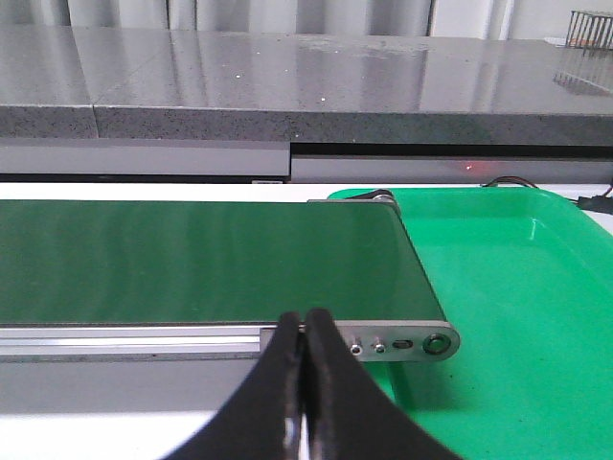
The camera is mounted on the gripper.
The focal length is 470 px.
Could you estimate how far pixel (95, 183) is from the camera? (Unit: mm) 590 millimetres
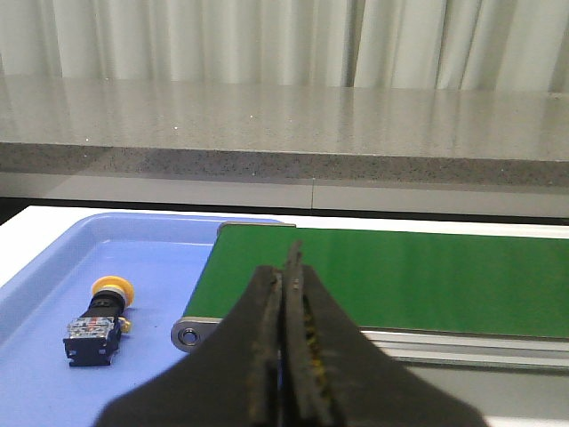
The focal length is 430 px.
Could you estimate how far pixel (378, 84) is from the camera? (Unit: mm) 1217 millimetres
